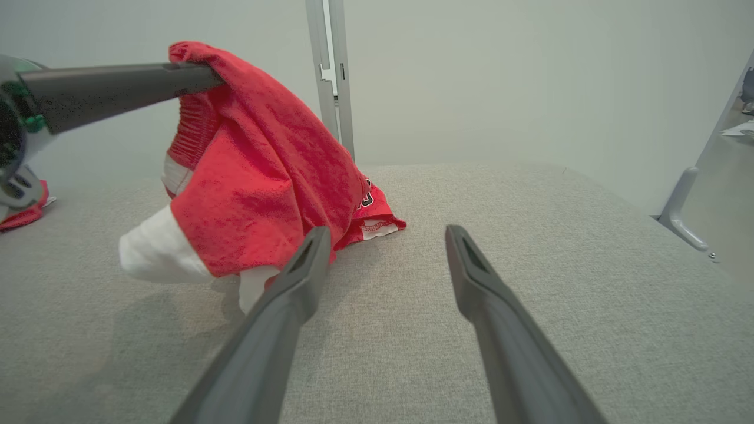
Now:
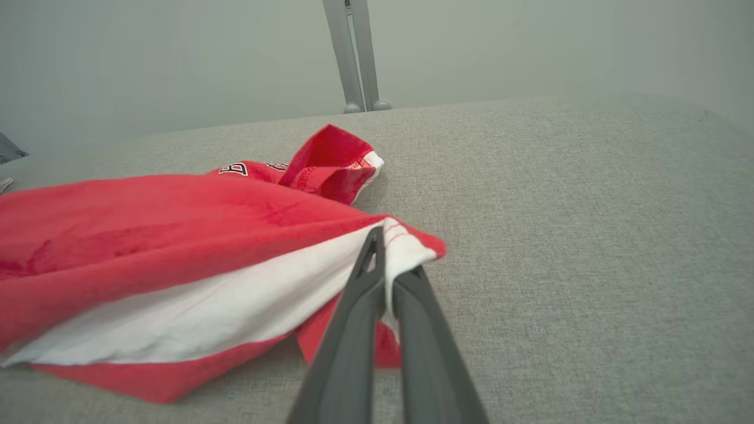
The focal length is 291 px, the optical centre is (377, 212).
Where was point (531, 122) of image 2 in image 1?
[459, 172]
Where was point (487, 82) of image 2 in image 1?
[436, 156]
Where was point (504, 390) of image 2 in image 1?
[438, 284]
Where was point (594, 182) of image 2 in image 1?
[492, 200]
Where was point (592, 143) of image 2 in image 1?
[493, 183]
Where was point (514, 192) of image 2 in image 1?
[446, 204]
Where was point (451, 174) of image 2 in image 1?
[409, 196]
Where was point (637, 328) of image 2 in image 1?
[508, 259]
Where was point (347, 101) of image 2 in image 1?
hidden
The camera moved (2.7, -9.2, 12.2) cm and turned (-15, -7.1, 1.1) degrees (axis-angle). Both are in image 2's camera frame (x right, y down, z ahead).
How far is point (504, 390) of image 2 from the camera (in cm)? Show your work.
In image 1: (438, 284)
Lens distortion: small
Without the rotation = (438, 284) rotated by (15, 7.1, -1.1) degrees = (475, 206)
Shift in y = 206 − 390 = -184 px
Pixels from centre = 206 − 212 = -6 px
Depth = (focal length × move down − pixels from centre × move ahead) ÷ shift = (291 × (-9.2) − (-6) × 12.2) ÷ (-184) = (-2677.2 − (-73.2)) ÷ (-184) = -2604 ÷ (-184) = 14.2 cm
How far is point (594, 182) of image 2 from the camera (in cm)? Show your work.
In image 1: (492, 200)
Lens distortion: small
Without the rotation = (492, 200) rotated by (15, 7.1, -1.1) degrees = (542, 115)
Shift in y = 115 − 182 = -67 px
Pixels from centre = 115 − 212 = -97 px
Depth = (focal length × move down − pixels from centre × move ahead) ÷ shift = (291 × (-9.2) − (-97) × 12.2) ÷ (-67) = (-2677.2 − (-1183.4)) ÷ (-67) = -1493.8 ÷ (-67) = 22.3 cm
